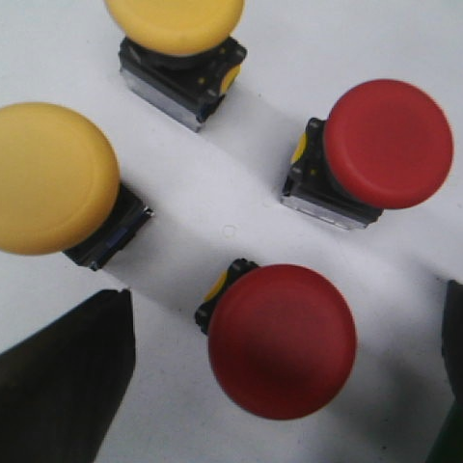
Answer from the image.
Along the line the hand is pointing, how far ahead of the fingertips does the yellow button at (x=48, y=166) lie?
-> 1.6 cm
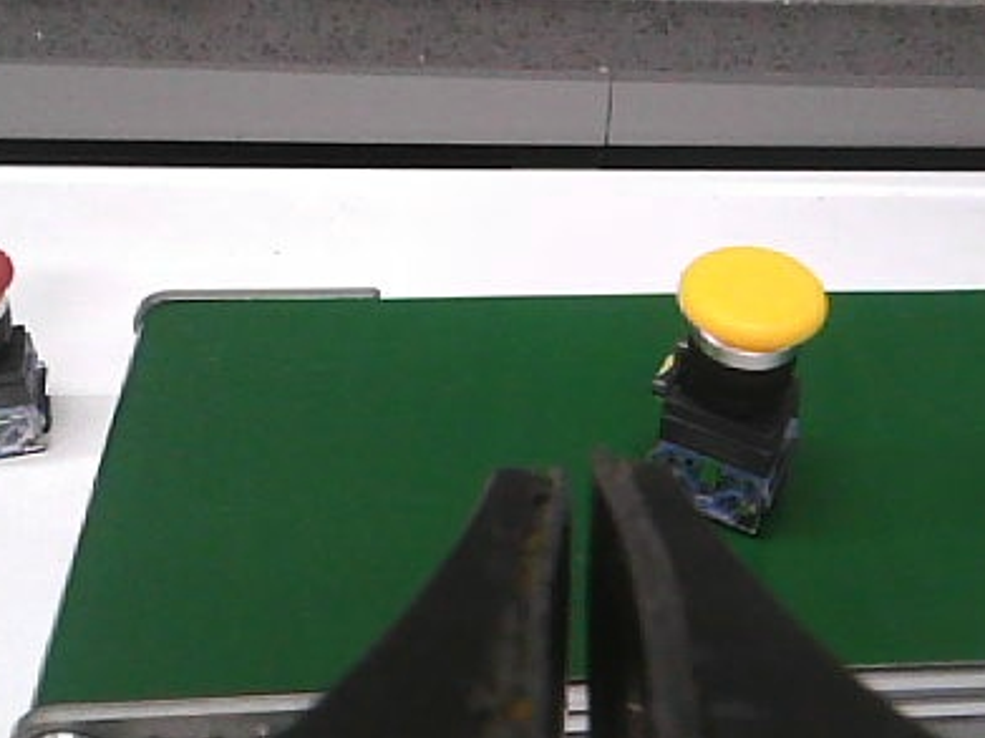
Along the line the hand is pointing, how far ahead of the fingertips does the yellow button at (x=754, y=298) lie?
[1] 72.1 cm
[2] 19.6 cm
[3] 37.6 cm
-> 2
